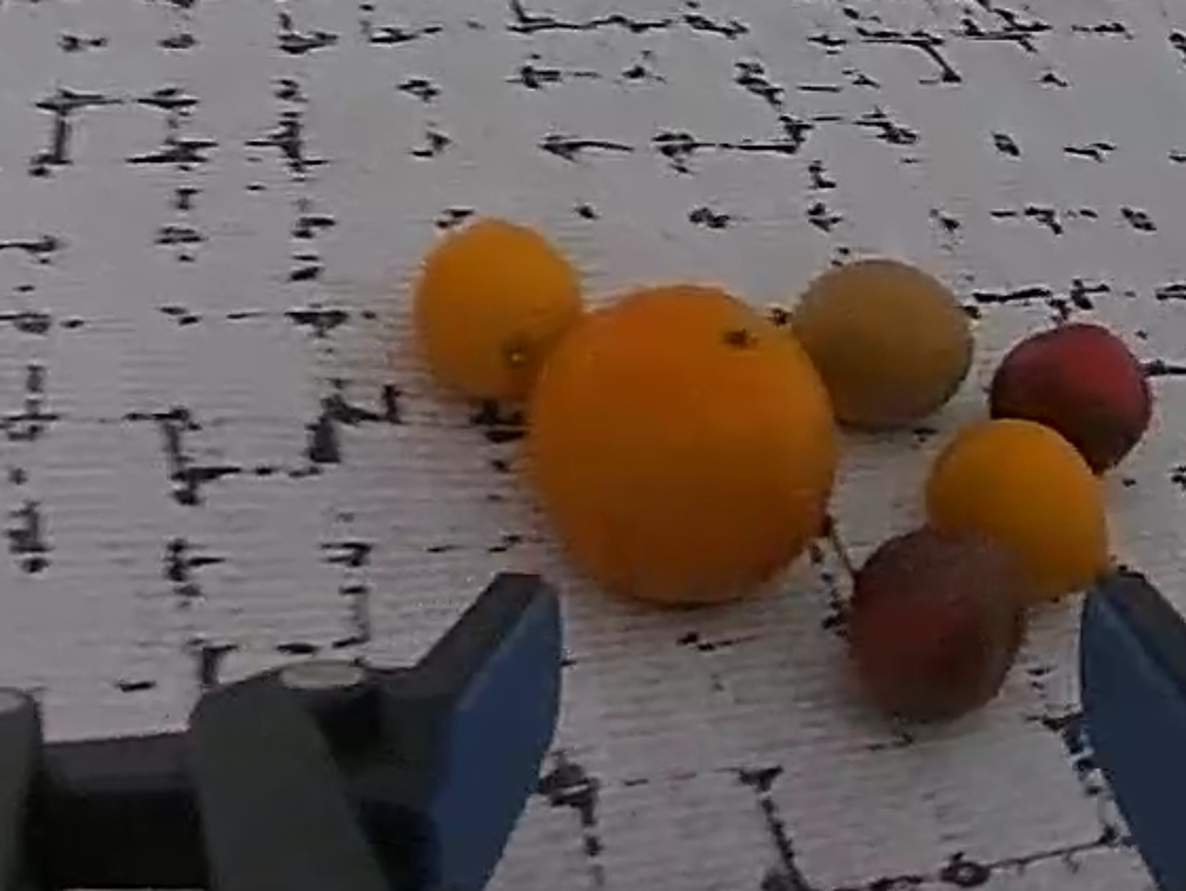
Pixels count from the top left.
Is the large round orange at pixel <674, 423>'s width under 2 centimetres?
no
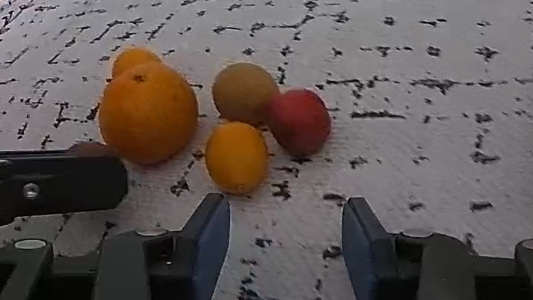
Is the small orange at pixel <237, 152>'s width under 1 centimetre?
no
